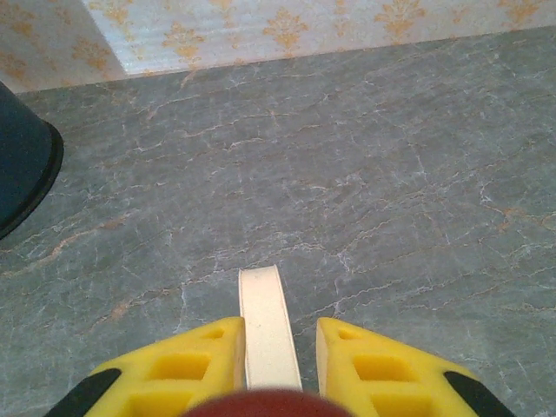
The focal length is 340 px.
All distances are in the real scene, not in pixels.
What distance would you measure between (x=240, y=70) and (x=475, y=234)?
355mm

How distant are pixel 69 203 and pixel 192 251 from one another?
0.175 m

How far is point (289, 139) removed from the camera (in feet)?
1.264

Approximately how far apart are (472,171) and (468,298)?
0.127 m

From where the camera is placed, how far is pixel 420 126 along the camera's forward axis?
36.5 cm

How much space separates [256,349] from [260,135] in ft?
0.936

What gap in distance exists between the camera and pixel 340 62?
44.2 centimetres

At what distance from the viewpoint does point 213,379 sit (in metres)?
0.061

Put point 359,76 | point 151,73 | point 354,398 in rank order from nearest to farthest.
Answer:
point 354,398, point 359,76, point 151,73

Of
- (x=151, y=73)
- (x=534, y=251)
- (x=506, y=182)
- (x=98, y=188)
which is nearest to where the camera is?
(x=534, y=251)

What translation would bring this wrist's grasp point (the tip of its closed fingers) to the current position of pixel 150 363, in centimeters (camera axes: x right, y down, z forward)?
(-2.6, -0.4, -2.7)

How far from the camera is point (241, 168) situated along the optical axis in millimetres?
374

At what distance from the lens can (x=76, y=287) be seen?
0.329 m

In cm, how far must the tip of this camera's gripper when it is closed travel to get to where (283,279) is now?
20.8

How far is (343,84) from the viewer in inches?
16.49

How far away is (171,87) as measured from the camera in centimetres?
47.4

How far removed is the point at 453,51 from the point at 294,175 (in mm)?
264

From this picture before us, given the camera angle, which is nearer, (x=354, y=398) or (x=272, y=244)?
(x=354, y=398)

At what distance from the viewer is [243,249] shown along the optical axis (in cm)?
32.1

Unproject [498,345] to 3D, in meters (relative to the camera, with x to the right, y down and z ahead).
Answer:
(0.158, 0.102, 0.246)

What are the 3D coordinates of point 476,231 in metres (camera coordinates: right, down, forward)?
(0.170, 0.023, 0.293)

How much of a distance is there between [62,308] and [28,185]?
160mm

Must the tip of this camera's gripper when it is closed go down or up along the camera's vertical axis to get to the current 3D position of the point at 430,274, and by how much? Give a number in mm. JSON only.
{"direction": "down", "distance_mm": 22}

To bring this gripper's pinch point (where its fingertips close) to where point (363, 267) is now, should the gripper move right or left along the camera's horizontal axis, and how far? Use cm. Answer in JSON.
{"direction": "right", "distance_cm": 7.1}

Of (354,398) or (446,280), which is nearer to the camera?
(354,398)

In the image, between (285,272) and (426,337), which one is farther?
(285,272)

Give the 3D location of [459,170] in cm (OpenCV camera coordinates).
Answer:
(17.2, -3.4, 32.8)
